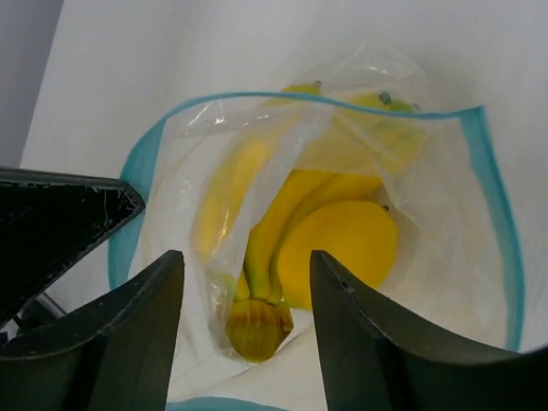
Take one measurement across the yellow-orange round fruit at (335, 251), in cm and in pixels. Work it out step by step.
True size ≈ 8.4 cm
Edges: (277, 270), (398, 231)
Apparent size = √((398 - 277)² + (270 - 231)²) = 127 px
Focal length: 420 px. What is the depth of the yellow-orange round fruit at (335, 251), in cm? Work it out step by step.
Distance = focal length × true size / apparent size = 420 × 8.4 / 127 = 27.8 cm
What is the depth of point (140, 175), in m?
0.159
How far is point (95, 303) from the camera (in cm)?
9.4
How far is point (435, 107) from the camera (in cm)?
29.4
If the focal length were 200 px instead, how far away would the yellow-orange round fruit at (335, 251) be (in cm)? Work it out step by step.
Distance = focal length × true size / apparent size = 200 × 8.4 / 127 = 13.2 cm
